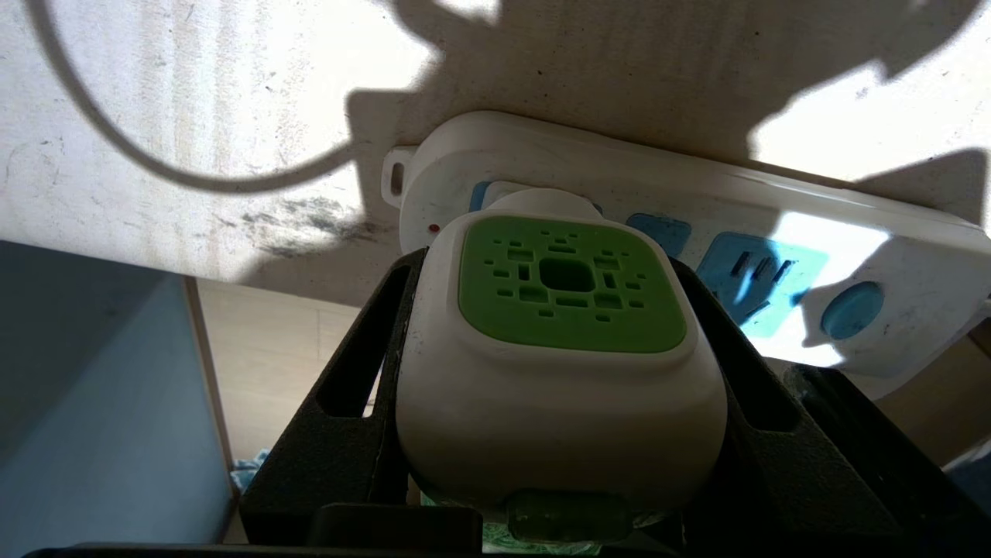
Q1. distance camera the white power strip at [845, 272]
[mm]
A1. 142 millimeters

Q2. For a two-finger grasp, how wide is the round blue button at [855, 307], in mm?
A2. 19 millimeters

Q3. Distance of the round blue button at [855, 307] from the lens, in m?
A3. 0.147 meters

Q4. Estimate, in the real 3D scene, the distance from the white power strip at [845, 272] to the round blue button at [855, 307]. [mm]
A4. 13 millimeters

